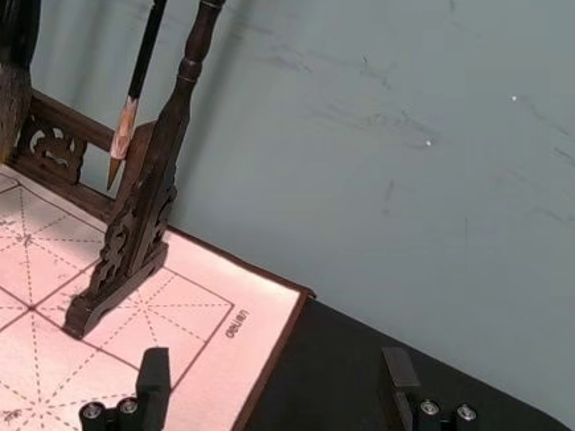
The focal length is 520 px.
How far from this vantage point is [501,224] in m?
0.385

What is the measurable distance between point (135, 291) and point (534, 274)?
0.941 ft

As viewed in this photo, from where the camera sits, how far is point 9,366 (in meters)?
0.262

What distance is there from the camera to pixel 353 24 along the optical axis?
0.358 metres

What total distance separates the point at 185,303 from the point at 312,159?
142mm

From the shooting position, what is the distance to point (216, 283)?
391 millimetres

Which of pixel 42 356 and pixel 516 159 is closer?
pixel 42 356

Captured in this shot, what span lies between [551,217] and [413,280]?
108mm

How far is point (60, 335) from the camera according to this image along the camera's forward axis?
292 millimetres

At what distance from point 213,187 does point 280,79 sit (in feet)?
0.340

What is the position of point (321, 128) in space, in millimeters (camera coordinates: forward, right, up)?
(388, 25, 64)

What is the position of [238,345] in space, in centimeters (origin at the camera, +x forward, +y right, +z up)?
(34.3, -3.2, -8.5)

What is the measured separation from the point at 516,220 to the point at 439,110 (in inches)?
3.80

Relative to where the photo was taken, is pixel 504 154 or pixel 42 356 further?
pixel 504 154

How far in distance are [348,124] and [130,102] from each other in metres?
0.169

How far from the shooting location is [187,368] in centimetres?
30.9

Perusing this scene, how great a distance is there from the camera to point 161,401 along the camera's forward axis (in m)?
0.142

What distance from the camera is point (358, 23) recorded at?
357mm

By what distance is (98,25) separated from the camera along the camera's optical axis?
0.396m

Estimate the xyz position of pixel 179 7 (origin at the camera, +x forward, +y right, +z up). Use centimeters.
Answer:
(37.8, -8.1, 15.5)
